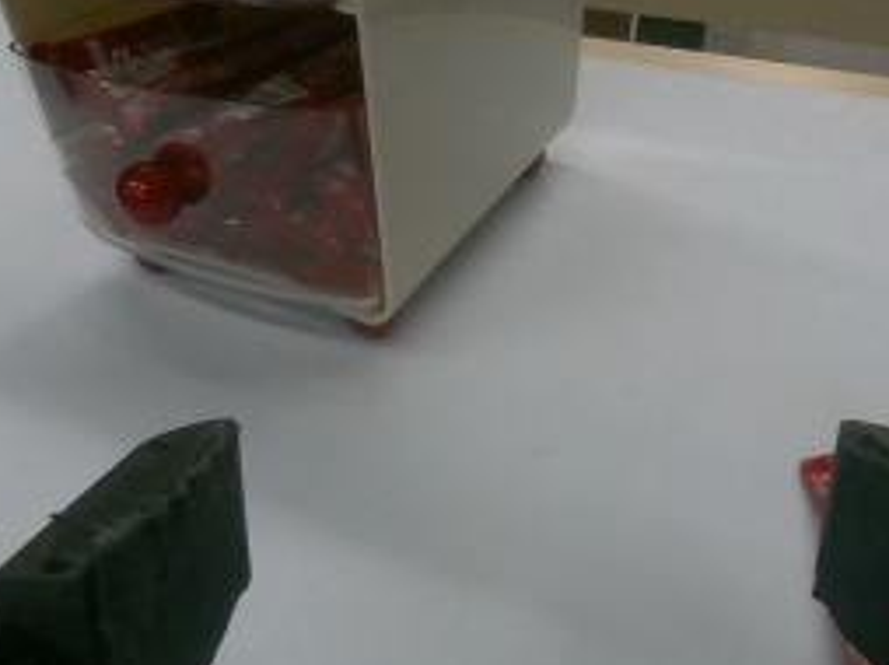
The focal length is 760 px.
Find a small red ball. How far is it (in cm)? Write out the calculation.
Location: (148, 197)
Endpoints: (127, 215), (167, 175)
Size in the image = sqrt((167 - 127)^2 + (215 - 175)^2) = 57 px
Physical size ≈ 1.5 cm
Depth = focal length * physical size / size in the image = 760 * 1.5 / 57 = 20.0 cm
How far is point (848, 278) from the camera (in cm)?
26.9
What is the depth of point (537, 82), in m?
0.27
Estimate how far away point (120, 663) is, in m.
0.07
